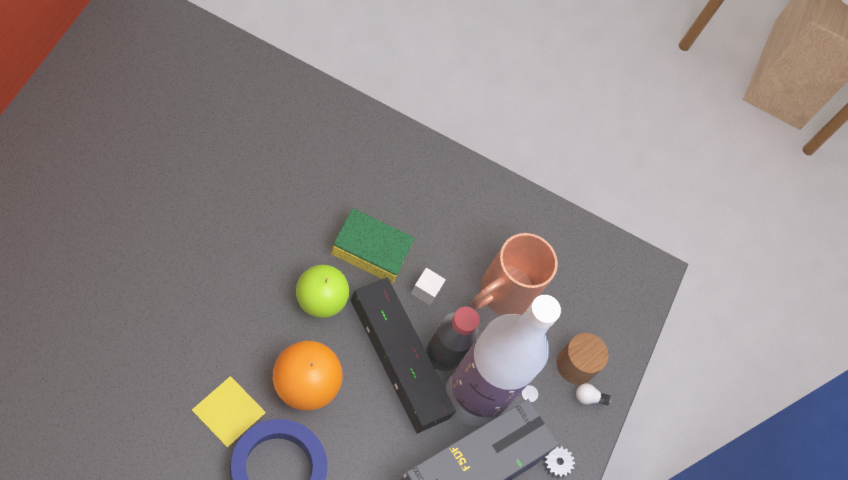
the cylinder near column 582, row 358 to the block near column 428, row 286 straight line ... 0.21 m
Euclidean distance the mug near column 524, row 267 to the gear near column 563, row 460 ... 0.25 m
sensor-to-mug near column 524, row 267 distance ... 1.57 m
dist the spot at column 247, row 440 to the spot at column 809, row 472 ... 0.77 m
the block near column 428, row 286 z distance from camera ... 1.51 m
